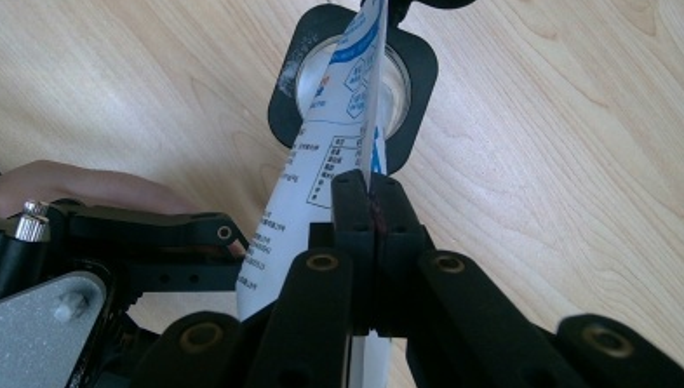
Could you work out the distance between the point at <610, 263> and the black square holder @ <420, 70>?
Around 23 cm.

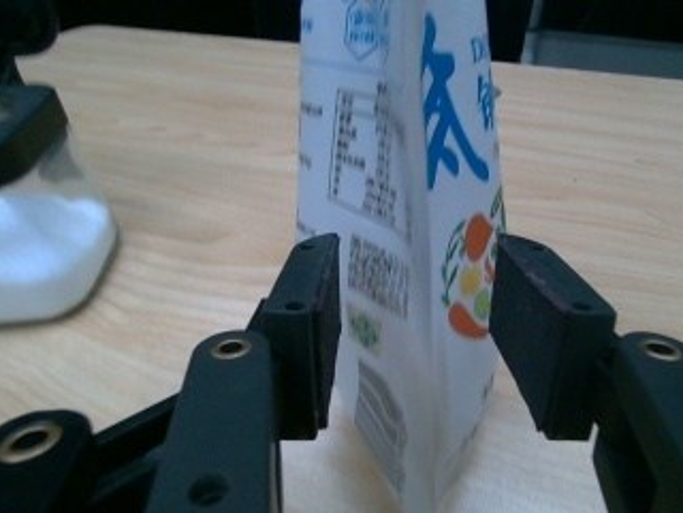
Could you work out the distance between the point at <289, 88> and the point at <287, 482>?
Around 36 cm.

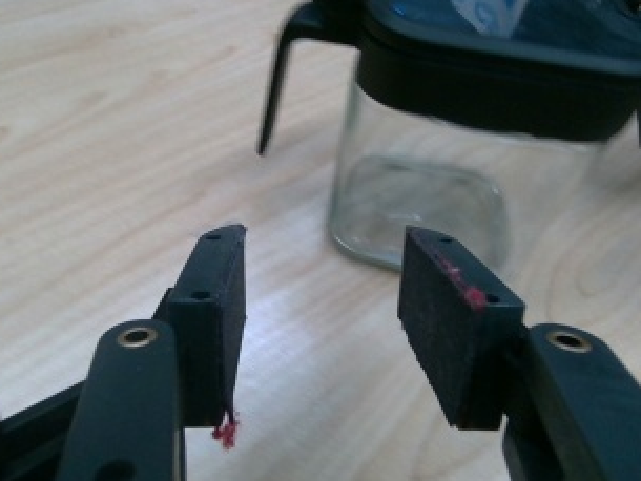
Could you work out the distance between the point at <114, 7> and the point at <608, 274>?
Around 32 cm.

